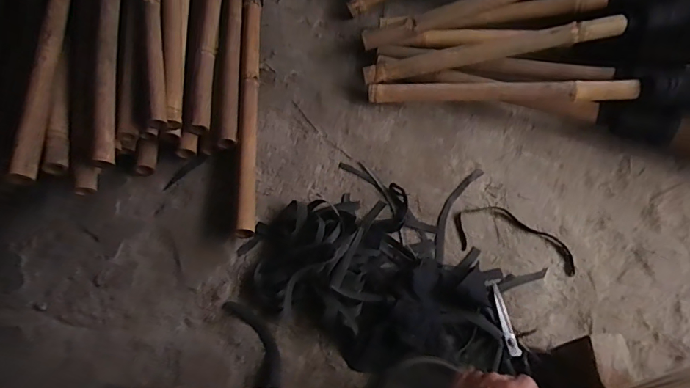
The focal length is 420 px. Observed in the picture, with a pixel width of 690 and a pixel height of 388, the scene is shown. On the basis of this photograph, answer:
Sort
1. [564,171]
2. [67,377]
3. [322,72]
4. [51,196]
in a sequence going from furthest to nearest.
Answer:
[322,72] → [564,171] → [51,196] → [67,377]

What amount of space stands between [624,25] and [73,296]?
3.590 ft

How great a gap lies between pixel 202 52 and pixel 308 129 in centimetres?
25.9

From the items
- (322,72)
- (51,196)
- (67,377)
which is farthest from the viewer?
(322,72)

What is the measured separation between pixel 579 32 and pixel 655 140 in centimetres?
27.0

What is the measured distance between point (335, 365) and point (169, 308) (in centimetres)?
29.1

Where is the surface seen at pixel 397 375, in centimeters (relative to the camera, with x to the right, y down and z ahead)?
(7.7, 26.9, 61.7)

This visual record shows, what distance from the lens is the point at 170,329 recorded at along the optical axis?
676 mm

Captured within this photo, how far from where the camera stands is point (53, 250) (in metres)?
0.727

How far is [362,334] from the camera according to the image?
25.87 inches

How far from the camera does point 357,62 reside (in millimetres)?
942

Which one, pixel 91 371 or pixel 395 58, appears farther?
pixel 395 58

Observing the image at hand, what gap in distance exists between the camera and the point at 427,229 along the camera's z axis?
77.1 cm

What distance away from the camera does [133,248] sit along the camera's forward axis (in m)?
0.741

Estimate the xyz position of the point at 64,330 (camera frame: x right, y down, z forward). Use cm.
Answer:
(-46.3, 22.5, 67.2)

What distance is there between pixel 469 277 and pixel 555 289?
0.158 meters

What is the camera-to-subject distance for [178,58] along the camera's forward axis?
2.588 ft

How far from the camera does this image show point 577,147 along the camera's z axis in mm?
880

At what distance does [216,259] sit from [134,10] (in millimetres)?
492

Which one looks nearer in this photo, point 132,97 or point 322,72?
point 132,97

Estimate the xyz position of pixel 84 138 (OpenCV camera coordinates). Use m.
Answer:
(-0.462, -0.097, 0.730)

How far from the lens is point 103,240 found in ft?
2.405

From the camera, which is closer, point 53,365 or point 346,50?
point 53,365
